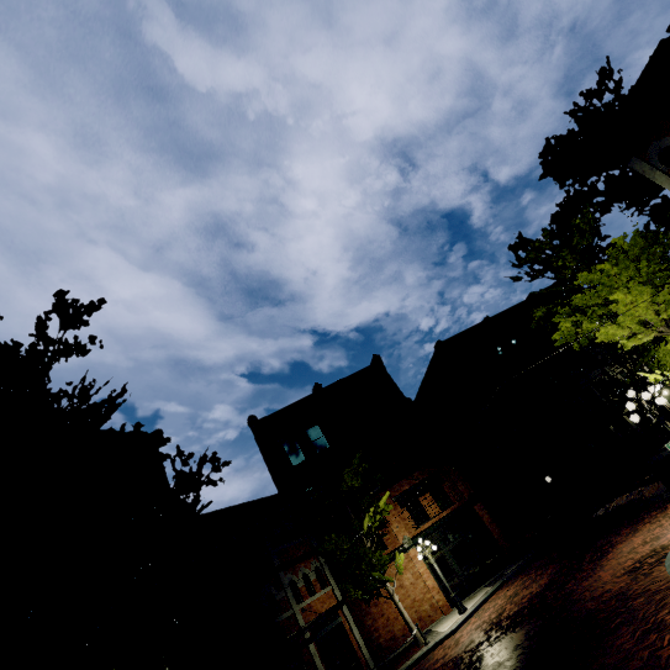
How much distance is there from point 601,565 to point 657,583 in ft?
13.9

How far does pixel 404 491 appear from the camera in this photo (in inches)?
979

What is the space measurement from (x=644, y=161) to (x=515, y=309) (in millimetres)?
22869

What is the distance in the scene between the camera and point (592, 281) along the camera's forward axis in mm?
12865

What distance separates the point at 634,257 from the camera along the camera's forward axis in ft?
40.8

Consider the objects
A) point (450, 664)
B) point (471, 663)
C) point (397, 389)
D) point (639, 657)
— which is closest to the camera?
point (639, 657)

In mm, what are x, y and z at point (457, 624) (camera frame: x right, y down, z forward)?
(5505, 13043, 17794)

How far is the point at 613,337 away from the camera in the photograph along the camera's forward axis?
12.9 meters

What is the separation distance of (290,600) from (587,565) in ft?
43.2

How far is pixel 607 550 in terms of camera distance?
1451 cm

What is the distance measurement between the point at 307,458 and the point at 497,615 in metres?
13.6

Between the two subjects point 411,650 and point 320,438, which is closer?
point 411,650

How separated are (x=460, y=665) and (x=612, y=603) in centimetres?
590

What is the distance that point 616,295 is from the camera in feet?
39.8

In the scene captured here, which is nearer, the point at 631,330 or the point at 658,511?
the point at 631,330

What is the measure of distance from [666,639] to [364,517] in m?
14.1

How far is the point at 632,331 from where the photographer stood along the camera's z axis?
12.6 meters

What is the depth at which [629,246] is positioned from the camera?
40.2 feet

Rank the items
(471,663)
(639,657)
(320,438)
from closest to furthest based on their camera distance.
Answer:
(639,657), (471,663), (320,438)

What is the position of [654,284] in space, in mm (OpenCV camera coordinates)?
(9778, -1558, 11961)

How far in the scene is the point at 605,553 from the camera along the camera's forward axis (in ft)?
47.4

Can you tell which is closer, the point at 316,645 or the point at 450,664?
the point at 450,664

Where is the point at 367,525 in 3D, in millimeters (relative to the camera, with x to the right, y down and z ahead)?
(1599, 9427, 19661)
